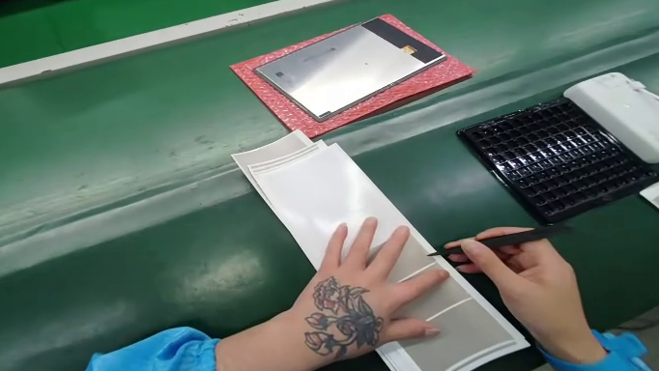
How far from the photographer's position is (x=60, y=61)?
1.205 feet

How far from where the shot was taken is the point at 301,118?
0.37m

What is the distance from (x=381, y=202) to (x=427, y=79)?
0.798 ft

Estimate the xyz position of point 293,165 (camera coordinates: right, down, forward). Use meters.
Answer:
(-0.040, -0.029, 0.322)

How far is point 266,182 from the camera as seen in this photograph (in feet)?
1.01

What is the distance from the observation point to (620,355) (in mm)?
272

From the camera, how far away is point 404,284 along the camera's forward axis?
0.28 m

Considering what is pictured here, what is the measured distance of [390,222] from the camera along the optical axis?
32.6 centimetres

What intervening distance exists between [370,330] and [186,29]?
550 millimetres

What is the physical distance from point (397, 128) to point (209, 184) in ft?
0.79

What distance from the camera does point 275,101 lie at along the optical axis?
0.38 metres

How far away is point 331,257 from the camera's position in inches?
11.64

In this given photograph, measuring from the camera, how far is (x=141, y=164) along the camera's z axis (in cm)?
33.1

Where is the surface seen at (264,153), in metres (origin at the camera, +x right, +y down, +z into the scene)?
(-0.072, -0.047, 0.320)

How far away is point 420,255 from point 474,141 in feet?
0.61

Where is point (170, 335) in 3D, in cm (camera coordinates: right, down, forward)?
(-13.1, 16.3, 23.8)

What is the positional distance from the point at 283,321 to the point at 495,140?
1.129ft
